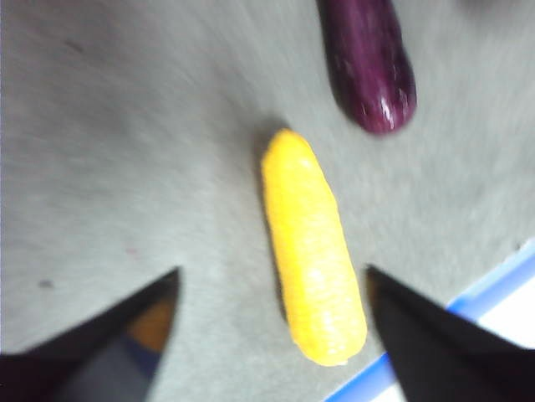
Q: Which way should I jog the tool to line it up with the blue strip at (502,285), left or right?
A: right
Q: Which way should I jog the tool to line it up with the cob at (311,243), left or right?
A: right
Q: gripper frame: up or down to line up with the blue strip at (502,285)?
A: down
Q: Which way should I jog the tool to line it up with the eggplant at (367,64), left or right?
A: right
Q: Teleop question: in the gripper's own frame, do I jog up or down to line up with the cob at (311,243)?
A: down
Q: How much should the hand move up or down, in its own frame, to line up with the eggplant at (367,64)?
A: up 6.9 cm
